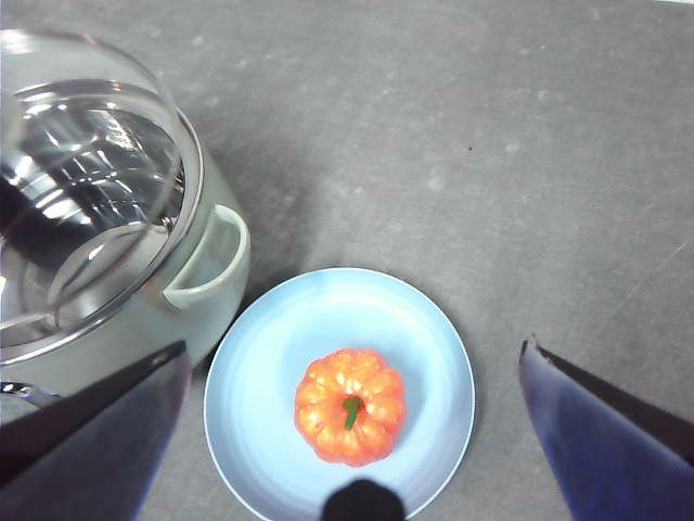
**Which direction would be a mistaken instruction for sliding from the steamer @ x=206, y=270 over to the orange-red pumpkin @ x=350, y=405 in this image, left or right? Format: JSON**
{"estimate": "left"}

**If you nudge a selection box from the steamer @ x=206, y=270 to the orange-red pumpkin @ x=350, y=405 on this image using arrow keys, do you press left or right? Format: JSON**
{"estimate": "right"}

